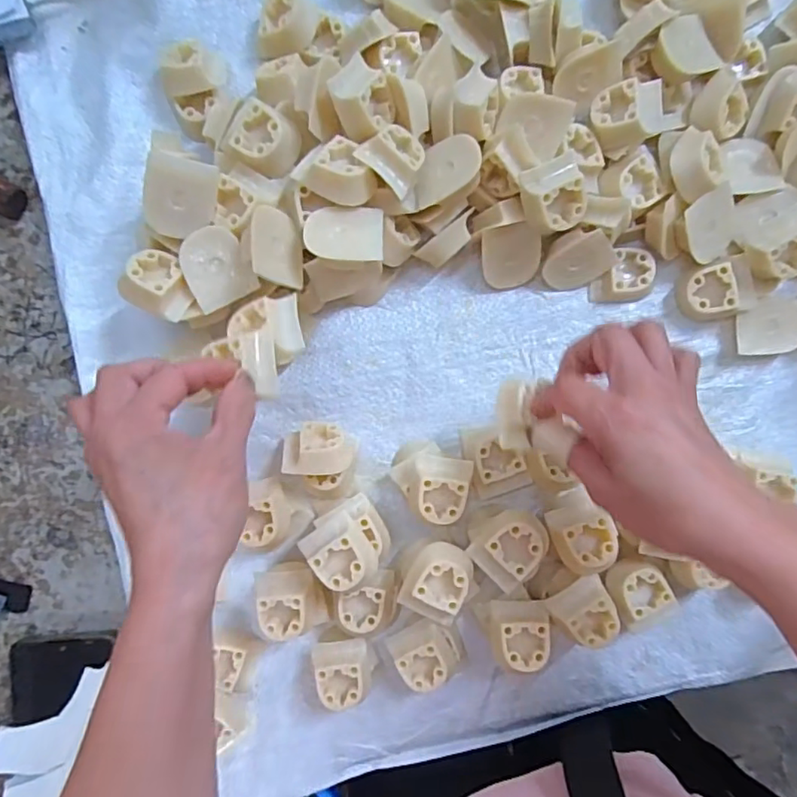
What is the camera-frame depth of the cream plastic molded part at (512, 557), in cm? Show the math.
Opposite edges: (480, 569), (542, 524)
Real size across the line of sight ~ 4.9 cm
Size in the image = sqrt((542 - 480)**2 + (569 - 524)**2) = 77 px
Focal length ~ 570 px
Distance = focal length * real size / size in the image = 570 * 4.9 / 77 = 36.3 cm
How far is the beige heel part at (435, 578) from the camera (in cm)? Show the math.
Opposite edges: (451, 544), (420, 615)
Real size across the line of sight ~ 4.9 cm
Size in the image = sqrt((451 - 420)**2 + (615 - 544)**2) = 77 px
Distance = focal length * real size / size in the image = 570 * 4.9 / 77 = 36.3 cm
